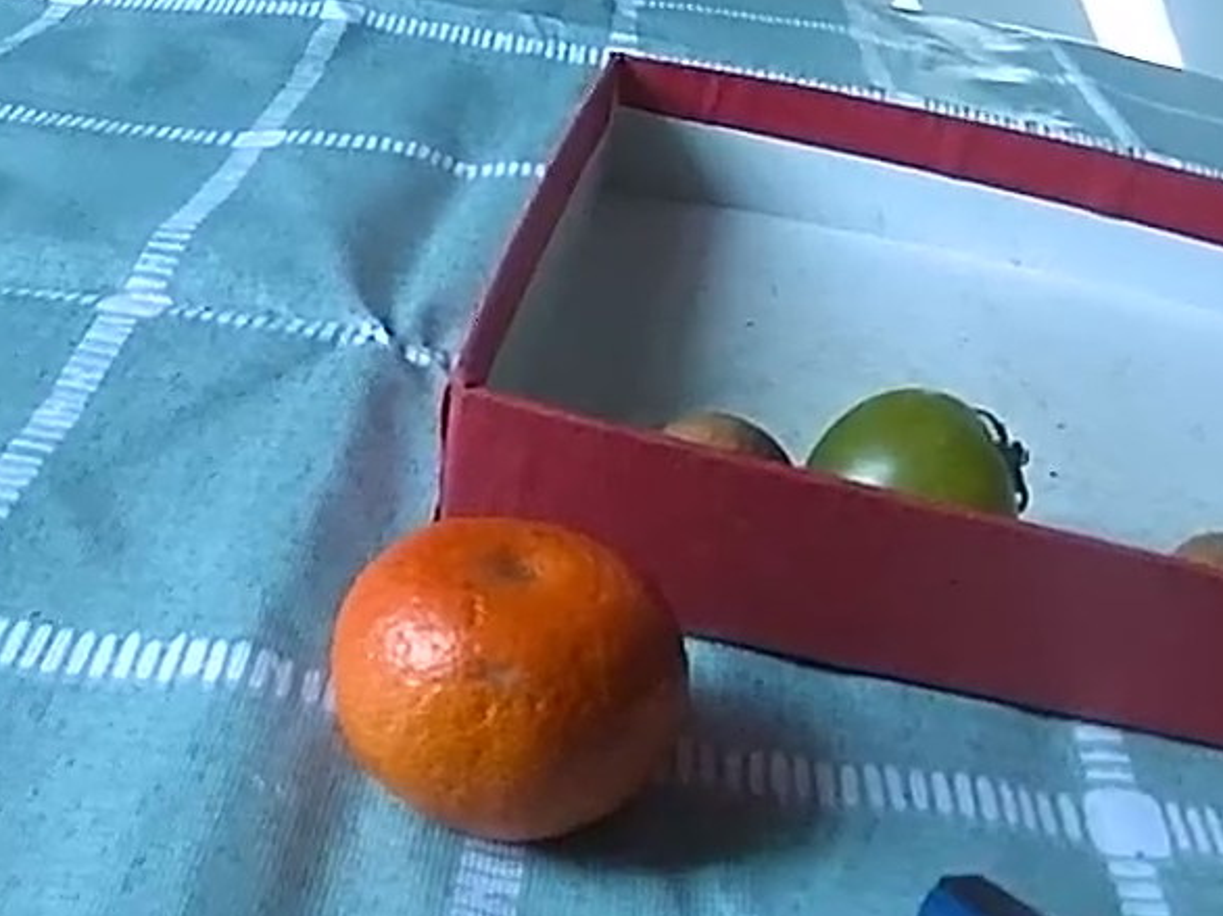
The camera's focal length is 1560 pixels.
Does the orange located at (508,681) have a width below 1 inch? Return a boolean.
False

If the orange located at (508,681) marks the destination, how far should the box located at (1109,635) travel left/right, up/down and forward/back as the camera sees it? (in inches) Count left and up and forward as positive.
(3.6, -0.1, -1.3)

